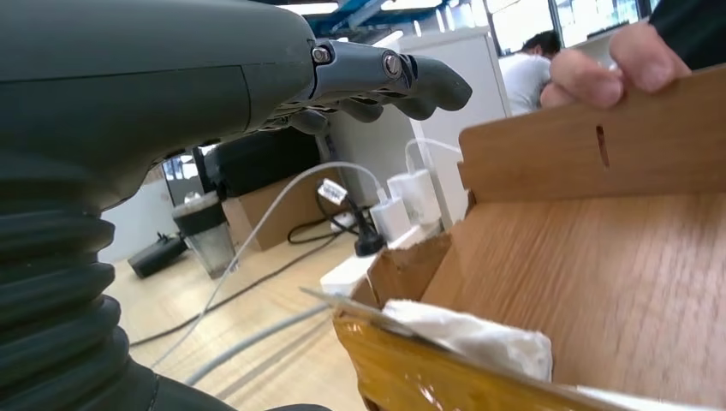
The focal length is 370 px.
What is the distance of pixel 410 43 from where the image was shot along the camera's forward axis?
16.86 inches

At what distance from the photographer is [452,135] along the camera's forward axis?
466 mm
